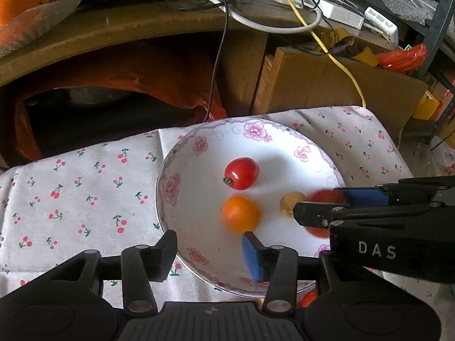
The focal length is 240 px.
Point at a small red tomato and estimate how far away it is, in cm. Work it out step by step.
Pixel: (241, 173)
Opposite edges: (233, 188), (249, 157)
Span in pixels = √((249 − 233)² + (188 − 157)²) = 35 px
Real span ≈ 3.2 cm
Distance from the camera = focal length × real span / span in pixels = 240 × 3.2 / 35 = 21.9 cm
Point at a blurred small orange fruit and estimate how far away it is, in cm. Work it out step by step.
Pixel: (240, 214)
Opposite edges: (221, 207), (259, 222)
Span in pixels = √((259 − 221)² + (222 − 207)²) = 41 px
Real span ≈ 3.6 cm
Distance from the camera = focal length × real span / span in pixels = 240 × 3.6 / 41 = 21.1 cm
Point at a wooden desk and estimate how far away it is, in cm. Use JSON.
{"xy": [117, 29], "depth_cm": 18.1}
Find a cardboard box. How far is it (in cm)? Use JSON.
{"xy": [321, 80], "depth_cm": 27.8}
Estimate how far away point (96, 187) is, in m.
0.223
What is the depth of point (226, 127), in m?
0.242
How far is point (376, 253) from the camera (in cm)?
8.1
